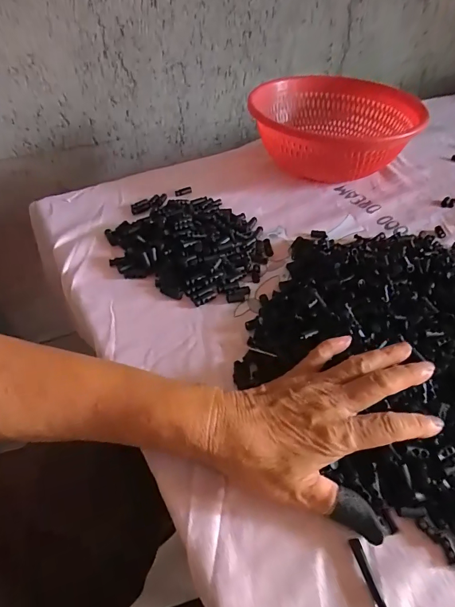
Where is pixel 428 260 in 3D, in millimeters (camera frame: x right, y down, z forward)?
(218, -46, 425)

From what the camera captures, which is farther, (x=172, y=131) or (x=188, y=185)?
(x=172, y=131)

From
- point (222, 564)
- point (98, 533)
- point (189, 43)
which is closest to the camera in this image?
point (222, 564)

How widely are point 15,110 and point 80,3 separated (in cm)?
20.7

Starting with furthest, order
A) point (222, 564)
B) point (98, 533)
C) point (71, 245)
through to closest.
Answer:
1. point (71, 245)
2. point (98, 533)
3. point (222, 564)

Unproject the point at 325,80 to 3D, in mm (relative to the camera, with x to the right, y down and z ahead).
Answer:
(170, -386, 677)

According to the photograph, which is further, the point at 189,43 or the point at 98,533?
the point at 189,43

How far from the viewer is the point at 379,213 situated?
541 mm

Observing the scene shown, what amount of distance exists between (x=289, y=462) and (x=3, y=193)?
2.564 ft

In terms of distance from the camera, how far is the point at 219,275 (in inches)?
16.98

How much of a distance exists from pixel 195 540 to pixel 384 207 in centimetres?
48.1

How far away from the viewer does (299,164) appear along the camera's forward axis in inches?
22.08

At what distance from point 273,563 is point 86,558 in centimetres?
22.8

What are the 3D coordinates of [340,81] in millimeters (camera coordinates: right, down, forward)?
(197, -387, 681)

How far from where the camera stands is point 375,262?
41.7 cm

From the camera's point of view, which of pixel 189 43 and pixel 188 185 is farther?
pixel 189 43

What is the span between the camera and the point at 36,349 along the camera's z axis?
0.29 m

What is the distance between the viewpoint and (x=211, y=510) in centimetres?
27.6

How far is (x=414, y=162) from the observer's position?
0.65 metres

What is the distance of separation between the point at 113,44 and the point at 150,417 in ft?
2.32

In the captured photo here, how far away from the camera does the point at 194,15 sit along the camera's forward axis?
0.74 metres

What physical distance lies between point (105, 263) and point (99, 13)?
50.0cm

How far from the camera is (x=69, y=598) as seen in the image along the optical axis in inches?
14.46
